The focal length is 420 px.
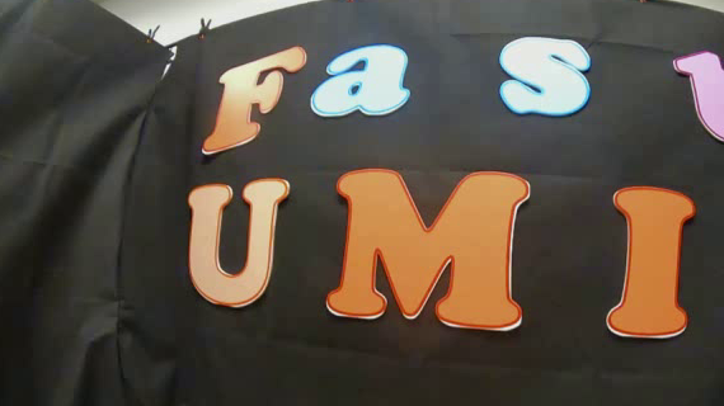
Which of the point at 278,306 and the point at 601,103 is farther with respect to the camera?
the point at 278,306

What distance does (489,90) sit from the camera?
0.78 meters

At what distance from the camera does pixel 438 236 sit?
733mm

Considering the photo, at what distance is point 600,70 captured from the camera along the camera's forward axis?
2.318ft

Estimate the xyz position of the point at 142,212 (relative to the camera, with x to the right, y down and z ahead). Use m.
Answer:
(-0.664, -0.007, 1.144)

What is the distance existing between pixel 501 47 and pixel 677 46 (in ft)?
1.29

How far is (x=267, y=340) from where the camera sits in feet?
2.81

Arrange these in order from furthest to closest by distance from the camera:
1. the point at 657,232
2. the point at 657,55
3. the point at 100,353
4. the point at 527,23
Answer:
the point at 100,353, the point at 527,23, the point at 657,55, the point at 657,232

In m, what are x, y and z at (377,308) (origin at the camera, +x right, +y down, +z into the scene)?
(0.027, 0.224, 0.751)

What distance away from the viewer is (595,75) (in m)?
0.71

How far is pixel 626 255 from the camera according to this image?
592mm

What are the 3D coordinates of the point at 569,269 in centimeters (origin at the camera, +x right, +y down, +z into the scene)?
(34.5, 11.9, 62.6)

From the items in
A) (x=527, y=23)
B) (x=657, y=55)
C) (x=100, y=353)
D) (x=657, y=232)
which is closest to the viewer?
(x=657, y=232)

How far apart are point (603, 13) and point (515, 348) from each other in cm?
85.8

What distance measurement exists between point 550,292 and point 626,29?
687 millimetres

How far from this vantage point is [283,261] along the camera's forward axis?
34.58 inches

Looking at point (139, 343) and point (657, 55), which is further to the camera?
point (139, 343)

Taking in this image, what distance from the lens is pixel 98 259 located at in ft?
3.49

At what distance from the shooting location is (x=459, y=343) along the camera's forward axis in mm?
672

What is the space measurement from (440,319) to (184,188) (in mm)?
803

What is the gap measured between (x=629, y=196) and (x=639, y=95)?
0.25 meters

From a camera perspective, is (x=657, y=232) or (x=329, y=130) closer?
(x=657, y=232)

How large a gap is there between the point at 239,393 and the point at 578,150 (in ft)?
3.11
